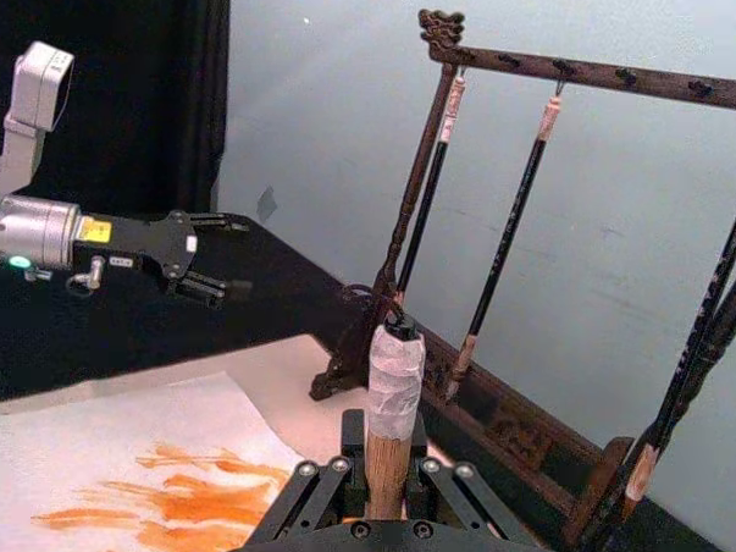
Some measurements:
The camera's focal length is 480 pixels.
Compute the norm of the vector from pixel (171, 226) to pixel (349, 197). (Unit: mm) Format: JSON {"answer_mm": 345}
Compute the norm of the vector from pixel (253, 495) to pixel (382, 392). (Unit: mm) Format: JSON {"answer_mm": 295}
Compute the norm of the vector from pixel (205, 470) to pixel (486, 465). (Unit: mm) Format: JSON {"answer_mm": 244}
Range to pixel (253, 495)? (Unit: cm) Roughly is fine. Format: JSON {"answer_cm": 36}
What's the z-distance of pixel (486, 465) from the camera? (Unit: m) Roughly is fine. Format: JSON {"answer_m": 0.44}
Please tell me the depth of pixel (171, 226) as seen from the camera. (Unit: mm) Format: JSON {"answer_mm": 432}
